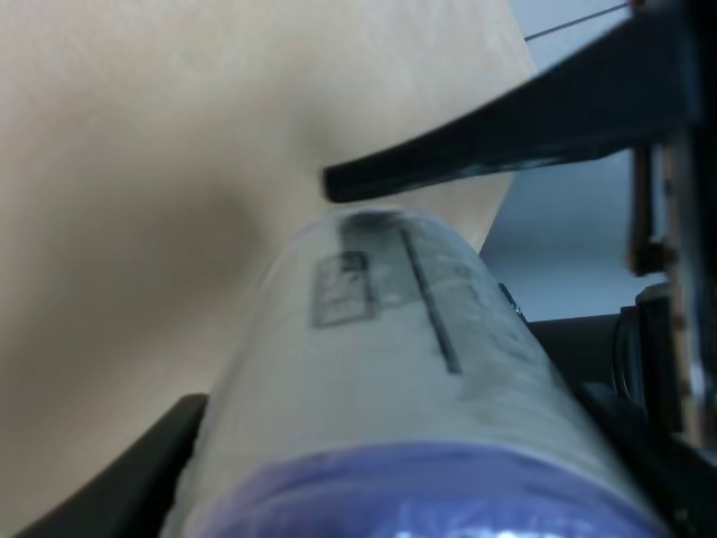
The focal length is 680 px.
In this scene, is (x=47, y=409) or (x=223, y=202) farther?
(x=223, y=202)

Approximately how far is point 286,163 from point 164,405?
105mm

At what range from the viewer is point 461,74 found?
0.38 metres

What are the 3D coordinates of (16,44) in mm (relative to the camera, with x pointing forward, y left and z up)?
(204, 101, 65)

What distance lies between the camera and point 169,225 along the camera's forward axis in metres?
0.23

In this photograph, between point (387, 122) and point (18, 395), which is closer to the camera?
point (18, 395)

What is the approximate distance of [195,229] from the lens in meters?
0.24

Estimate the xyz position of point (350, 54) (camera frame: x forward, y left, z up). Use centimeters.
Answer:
(30.7, 0.3, 9.4)

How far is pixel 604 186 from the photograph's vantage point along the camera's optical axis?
59.1cm

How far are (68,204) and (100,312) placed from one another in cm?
3.4

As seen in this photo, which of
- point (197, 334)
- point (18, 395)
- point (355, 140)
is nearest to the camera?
point (18, 395)

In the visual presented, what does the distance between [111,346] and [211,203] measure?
6.2 cm

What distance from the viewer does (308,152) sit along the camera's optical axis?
11.11 inches

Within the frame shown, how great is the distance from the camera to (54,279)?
0.20m

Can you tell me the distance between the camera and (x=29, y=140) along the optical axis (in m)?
0.20

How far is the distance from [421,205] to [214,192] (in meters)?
0.13

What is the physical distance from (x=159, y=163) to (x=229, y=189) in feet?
0.09

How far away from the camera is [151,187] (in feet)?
0.76

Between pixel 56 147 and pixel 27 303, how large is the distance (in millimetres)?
48

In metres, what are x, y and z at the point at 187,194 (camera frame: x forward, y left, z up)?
(0.240, 0.060, 0.025)

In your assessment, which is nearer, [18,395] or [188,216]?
[18,395]

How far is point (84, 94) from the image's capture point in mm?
217

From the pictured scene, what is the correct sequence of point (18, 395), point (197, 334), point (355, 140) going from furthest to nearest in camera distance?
point (355, 140) > point (197, 334) > point (18, 395)
